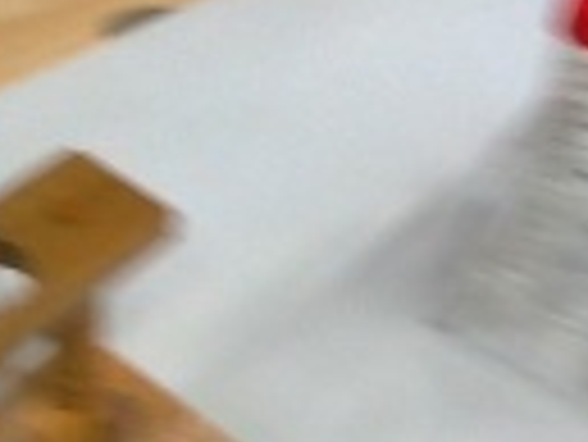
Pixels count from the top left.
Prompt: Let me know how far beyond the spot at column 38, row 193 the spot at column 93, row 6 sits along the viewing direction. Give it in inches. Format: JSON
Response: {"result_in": 10.1}

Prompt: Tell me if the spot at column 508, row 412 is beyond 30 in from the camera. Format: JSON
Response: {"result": false}

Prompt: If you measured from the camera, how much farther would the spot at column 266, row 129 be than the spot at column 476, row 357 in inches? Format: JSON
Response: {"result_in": 2.9}

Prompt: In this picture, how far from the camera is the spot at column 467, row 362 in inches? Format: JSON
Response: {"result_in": 12.9}

